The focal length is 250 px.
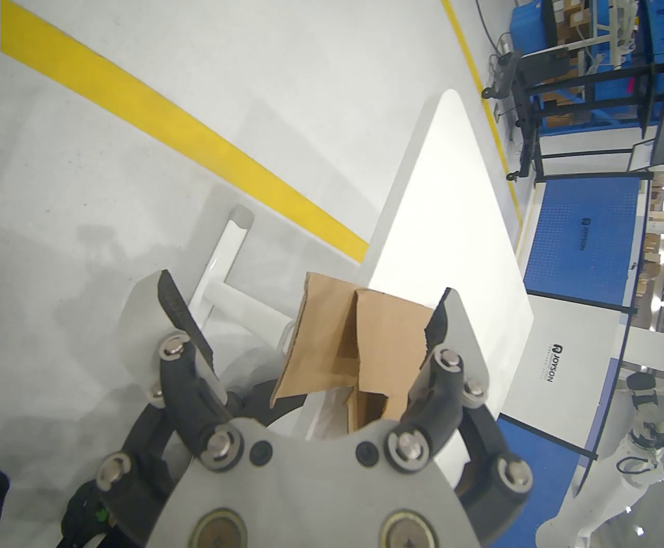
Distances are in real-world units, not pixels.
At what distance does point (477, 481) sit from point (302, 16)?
112.0cm

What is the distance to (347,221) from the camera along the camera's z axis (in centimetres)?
102.9

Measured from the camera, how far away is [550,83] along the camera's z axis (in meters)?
1.801

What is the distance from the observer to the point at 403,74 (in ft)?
3.708

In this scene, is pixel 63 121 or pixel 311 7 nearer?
pixel 63 121

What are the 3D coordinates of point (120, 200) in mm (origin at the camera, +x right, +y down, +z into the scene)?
(-478, -166, 521)

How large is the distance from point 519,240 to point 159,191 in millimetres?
3806

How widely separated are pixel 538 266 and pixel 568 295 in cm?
44.1

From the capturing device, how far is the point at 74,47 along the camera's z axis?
1.361 ft

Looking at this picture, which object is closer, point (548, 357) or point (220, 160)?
point (220, 160)

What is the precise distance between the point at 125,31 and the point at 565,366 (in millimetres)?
3846

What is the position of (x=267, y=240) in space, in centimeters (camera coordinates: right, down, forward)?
(-20.8, -10.6, 79.0)

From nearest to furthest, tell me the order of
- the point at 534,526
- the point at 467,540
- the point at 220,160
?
the point at 467,540 < the point at 220,160 < the point at 534,526

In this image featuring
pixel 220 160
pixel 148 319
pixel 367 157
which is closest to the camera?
pixel 148 319

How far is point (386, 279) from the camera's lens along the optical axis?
0.202 metres

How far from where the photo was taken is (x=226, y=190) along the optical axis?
68.2cm

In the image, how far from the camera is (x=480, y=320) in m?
0.426

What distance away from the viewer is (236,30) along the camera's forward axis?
0.627 metres

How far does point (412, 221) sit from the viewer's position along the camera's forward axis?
0.212m

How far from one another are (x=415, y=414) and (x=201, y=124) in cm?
77.8

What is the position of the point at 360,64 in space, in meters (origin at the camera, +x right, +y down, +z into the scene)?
(0.110, -0.805, 0.942)

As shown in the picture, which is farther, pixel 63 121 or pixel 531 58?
pixel 531 58

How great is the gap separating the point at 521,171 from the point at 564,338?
1.810 meters
